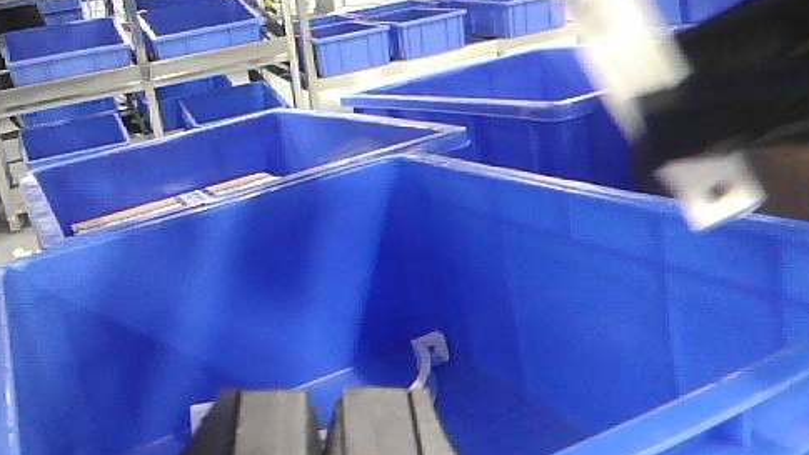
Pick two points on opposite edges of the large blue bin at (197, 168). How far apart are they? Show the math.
True span ≈ 34.5 cm
Edge pixels: (28, 209), (400, 121)
Span in the image = √((400 − 28)² + (209 − 121)²) = 382 px
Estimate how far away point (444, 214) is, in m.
0.580
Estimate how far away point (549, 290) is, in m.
0.485
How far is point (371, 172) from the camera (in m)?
0.627
